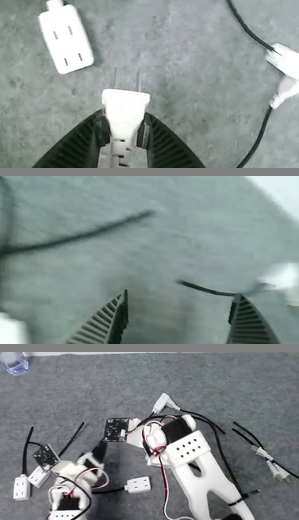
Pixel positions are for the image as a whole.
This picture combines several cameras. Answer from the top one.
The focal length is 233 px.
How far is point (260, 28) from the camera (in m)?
0.227
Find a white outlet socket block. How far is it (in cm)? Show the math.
Pixel: (66, 40)
Opposite edges: (45, 41), (83, 27)
Size in the image = √((83 − 45)² + (41 − 27)²) = 40 px
True size ≈ 3.2 cm
Depth = focal length × true size / size in the image = 233 × 3.2 / 40 = 18.6 cm
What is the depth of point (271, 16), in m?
0.225
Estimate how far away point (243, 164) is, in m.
0.275
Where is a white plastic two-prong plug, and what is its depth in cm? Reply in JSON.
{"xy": [125, 105], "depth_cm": 12.0}
